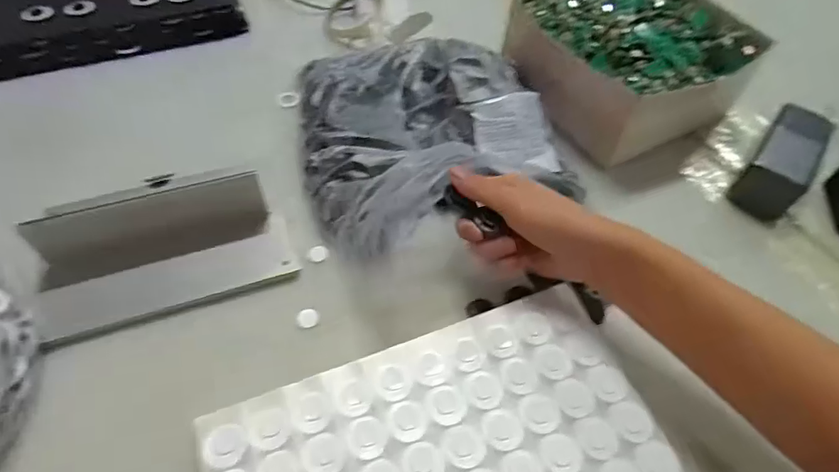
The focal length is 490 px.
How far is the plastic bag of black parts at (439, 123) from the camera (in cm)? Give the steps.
Edges: (304, 170), (541, 105)
True size ≈ 24.2 cm
Size in the image = √((541 - 304)² + (170 - 105)²) = 246 px
Depth = focal length · true size / size in the image = 490 · 24.2 / 246 = 48.2 cm
